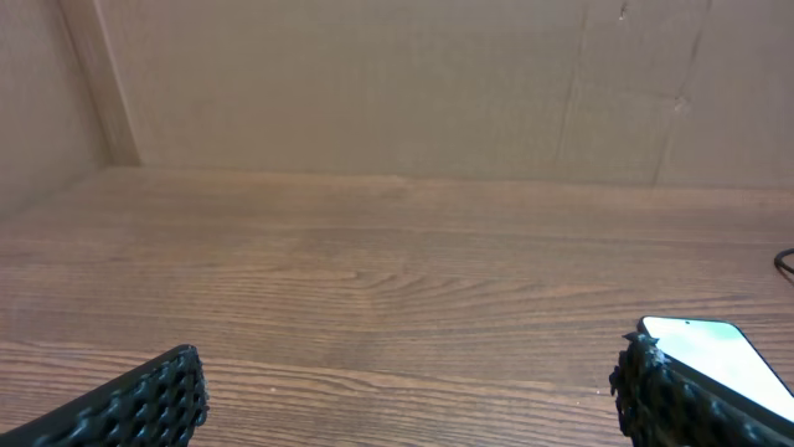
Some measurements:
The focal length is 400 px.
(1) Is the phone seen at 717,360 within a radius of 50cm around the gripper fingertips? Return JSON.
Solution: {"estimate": true}
